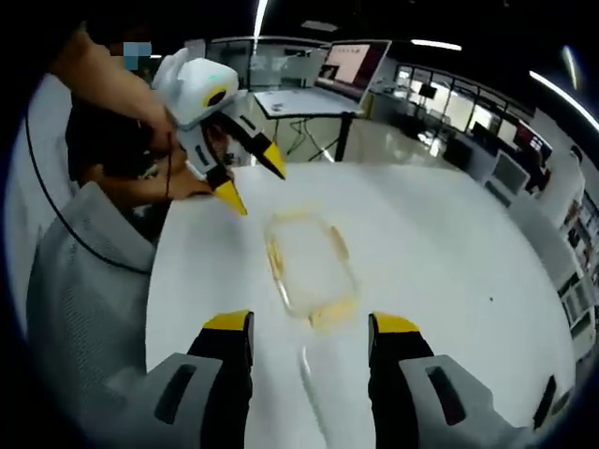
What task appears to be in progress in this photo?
Hand-held grippers appear to be in use for handling a clear container on a white table.
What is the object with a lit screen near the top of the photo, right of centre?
A laptop computer
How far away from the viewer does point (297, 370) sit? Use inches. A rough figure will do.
7 inches
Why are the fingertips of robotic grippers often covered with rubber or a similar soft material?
Such a material increases friction and helps the gripper hold objects without slipping or damaging them.
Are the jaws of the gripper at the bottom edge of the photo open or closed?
Open
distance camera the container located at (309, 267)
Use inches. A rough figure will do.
11 inches
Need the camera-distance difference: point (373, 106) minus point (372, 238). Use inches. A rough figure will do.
145 inches
